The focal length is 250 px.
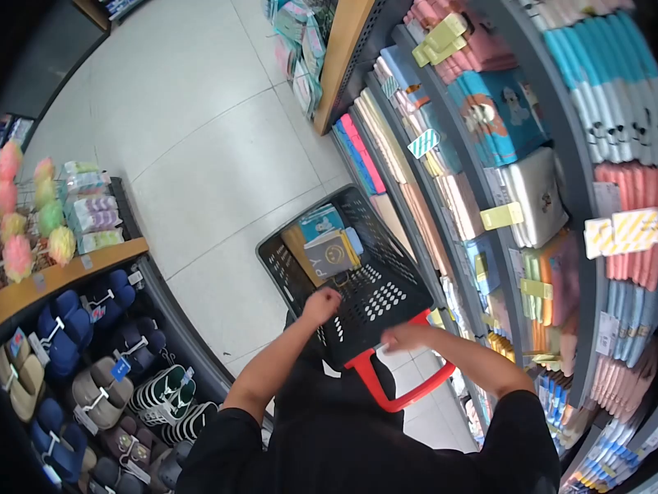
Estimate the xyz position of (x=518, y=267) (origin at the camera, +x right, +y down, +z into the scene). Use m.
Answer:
(0.379, 0.040, 0.404)

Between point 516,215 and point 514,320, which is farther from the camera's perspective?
point 514,320

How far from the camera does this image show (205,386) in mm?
1264

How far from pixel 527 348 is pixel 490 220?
395 millimetres

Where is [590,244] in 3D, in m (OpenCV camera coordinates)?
(0.301, -0.006, 0.174)

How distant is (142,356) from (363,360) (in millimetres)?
1033

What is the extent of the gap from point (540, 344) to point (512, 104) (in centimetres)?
57.2

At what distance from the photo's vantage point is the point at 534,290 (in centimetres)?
37.7

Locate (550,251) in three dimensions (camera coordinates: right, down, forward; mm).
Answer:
(416, 6, 344)

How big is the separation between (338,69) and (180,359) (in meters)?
1.636

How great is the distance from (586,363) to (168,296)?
179.3 cm

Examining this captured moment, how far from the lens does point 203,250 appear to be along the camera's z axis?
1318 millimetres

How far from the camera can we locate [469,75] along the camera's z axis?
0.935 ft

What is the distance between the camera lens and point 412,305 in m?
0.777

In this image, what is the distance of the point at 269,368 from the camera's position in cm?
41.1

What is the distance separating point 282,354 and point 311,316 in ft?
0.421

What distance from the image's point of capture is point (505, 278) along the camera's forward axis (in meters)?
0.445

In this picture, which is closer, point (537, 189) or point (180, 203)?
point (537, 189)

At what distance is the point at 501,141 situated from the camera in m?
0.304

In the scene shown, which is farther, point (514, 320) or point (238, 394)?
point (514, 320)

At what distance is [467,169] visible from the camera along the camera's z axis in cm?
41.0
